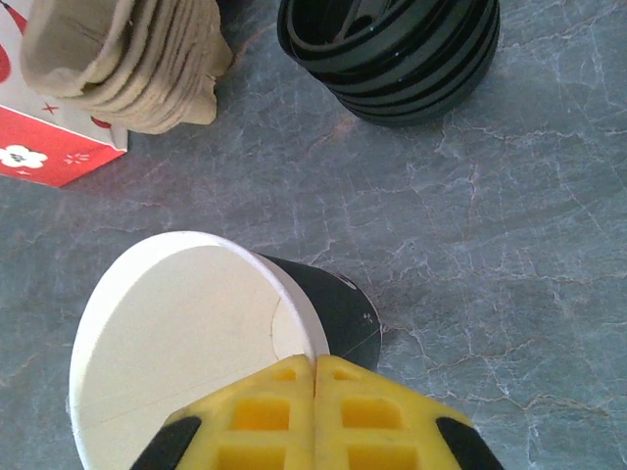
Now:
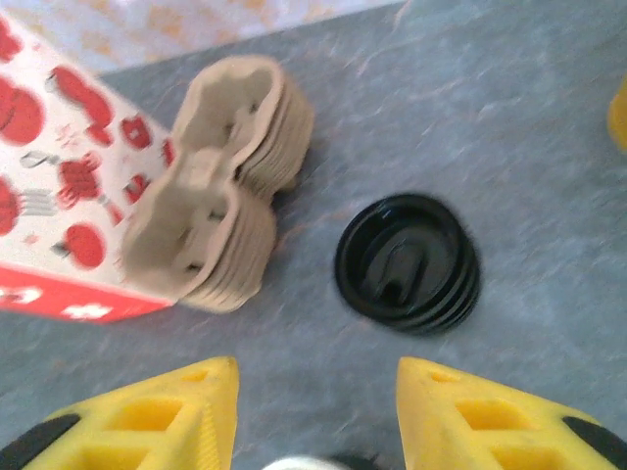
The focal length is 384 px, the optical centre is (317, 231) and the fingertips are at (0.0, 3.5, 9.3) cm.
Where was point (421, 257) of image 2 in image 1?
out of view
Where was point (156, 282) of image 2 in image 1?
[60, 82]
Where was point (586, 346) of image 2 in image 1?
out of view
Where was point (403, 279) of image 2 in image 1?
[373, 12]
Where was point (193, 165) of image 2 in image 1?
out of view
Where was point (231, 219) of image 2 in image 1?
out of view
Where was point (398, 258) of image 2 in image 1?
out of view
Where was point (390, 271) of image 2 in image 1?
[358, 10]
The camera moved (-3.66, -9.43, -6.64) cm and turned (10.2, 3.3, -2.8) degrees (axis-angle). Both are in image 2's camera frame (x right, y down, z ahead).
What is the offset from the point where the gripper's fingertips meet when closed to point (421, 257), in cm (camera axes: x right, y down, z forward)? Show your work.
Match in image 1: out of view, so can't triangulate
Estimated depth ≈ 25.2 cm
Right of the camera = (x − centre x) × depth / focal length = (421 − 317) × 25.2 / 384 = 6.8 cm
Down from the camera = (y − centre y) × depth / focal length = (257 − 231) × 25.2 / 384 = 1.7 cm
From the fingertips = (right, down, depth) − fingertips = (6.8, 1.7, 25.2) − (0.0, 3.5, 9.3) = (6.8, -1.8, 15.9) cm
Between the fingers? no
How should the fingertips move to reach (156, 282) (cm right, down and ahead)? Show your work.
Match in image 1: (60, 82)
Lens distortion: small
Corrected for the turn = (60, 82) rotated by (-10.2, -3.3, 2.8) degrees = (48, 140)
Parallax in y = 140 − 282 = -142 px
Pixels from centre = 140 − 231 = -91 px
Depth = (focal length × move down − pixels from centre × move ahead) / parallax = (384 × (-9.43) − (-91) × (-6.64)) / (-142) = (-3621.12 − 604.24) / (-142) = -4225.36 / (-142) = 29.8 cm
Right of the camera = (x − centre x) × depth / focal length = (156 − 317) × 29.8 / 384 = -12.5 cm
Down from the camera = (y − centre y) × depth / focal length = (282 − 231) × 29.8 / 384 = 4.0 cm
From the fingertips = (right, down, depth) − fingertips = (-12.5, 4.0, 29.8) − (0.0, 3.5, 9.3) = (-12.5, 0.5, 20.5) cm
Between the fingers? no
